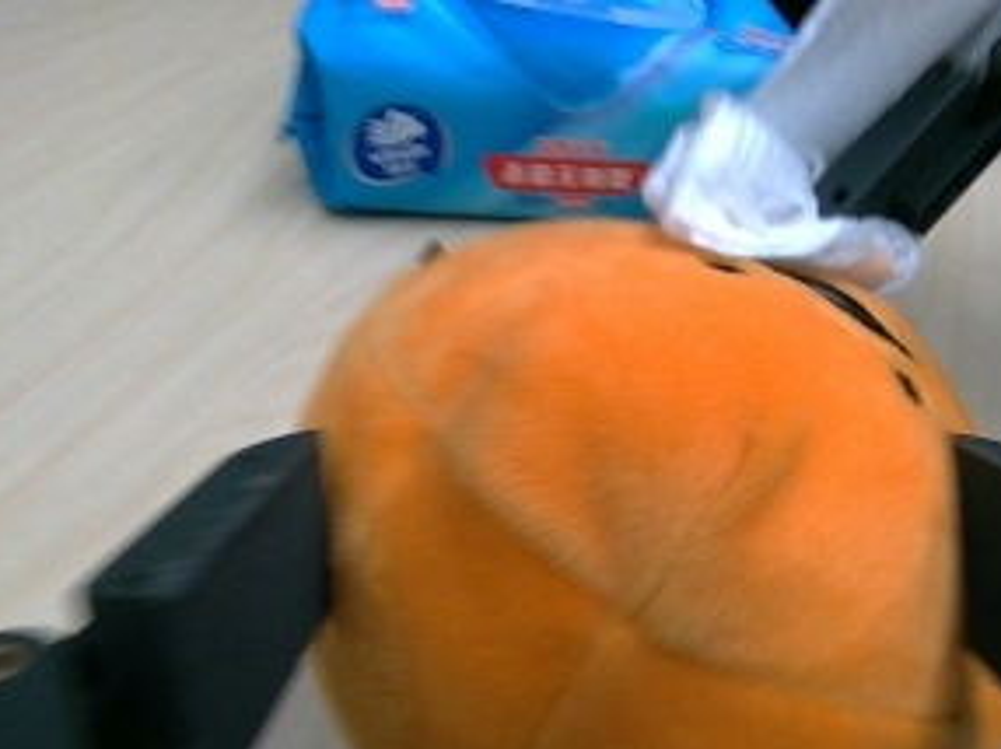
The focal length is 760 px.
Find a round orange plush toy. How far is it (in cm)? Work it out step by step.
Pixel: (642, 656)
Opposite edges: (334, 530), (957, 530)
Size in pixels = 957 − 334 = 623 px
Physical size ≈ 7.2 cm
Depth = focal length × physical size ÷ size in pixels = 760 × 7.2 ÷ 623 = 8.8 cm
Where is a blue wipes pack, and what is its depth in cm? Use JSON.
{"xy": [495, 110], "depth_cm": 26.5}
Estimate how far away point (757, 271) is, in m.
0.111
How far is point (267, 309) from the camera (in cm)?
25.3
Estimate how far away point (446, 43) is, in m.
0.257
